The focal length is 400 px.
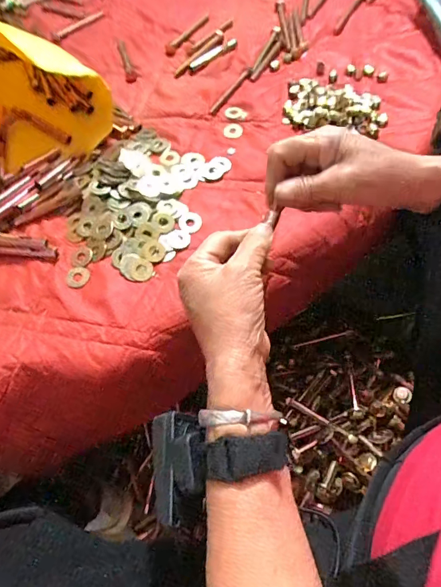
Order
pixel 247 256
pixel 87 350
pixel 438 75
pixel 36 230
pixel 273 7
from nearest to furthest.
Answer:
1. pixel 247 256
2. pixel 87 350
3. pixel 36 230
4. pixel 438 75
5. pixel 273 7

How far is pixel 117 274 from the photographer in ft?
1.363

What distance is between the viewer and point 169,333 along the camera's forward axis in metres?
0.386

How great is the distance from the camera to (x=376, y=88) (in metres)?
0.528

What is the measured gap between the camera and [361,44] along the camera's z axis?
58.7cm

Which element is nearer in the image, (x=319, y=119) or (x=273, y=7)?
(x=319, y=119)

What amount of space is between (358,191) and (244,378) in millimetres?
170

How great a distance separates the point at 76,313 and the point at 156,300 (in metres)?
0.079

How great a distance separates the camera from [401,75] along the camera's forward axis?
541 millimetres

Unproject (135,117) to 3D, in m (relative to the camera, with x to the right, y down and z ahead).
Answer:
(-0.113, -0.233, 0.531)

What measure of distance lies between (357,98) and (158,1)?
0.396 metres

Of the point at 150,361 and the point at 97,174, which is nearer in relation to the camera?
the point at 150,361

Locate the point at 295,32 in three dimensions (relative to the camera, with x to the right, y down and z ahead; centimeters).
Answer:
(10.9, -37.9, 58.1)

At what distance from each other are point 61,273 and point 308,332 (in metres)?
0.376

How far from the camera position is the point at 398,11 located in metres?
0.597

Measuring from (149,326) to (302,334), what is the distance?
12.34 inches

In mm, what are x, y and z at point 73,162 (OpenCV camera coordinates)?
(-180, -160, 490)

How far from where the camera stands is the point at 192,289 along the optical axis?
28.4cm

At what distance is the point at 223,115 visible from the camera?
522mm

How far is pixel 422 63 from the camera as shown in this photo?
54.4 cm

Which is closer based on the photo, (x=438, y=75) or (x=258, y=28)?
(x=438, y=75)

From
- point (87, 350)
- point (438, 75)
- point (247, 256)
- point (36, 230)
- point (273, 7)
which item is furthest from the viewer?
point (273, 7)

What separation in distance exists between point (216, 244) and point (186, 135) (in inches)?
9.97
